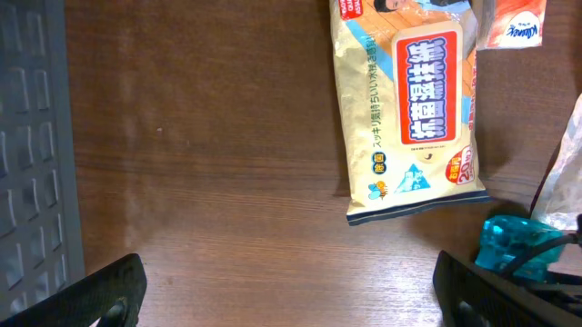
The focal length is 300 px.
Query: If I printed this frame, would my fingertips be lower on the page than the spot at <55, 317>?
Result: No.
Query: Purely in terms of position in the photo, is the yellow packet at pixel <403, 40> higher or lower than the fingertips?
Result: Higher.
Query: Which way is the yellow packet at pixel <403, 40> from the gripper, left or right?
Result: Right.
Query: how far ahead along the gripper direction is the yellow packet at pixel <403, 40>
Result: 17.9 cm.
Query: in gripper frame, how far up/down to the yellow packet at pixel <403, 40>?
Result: Up 5.8 cm.
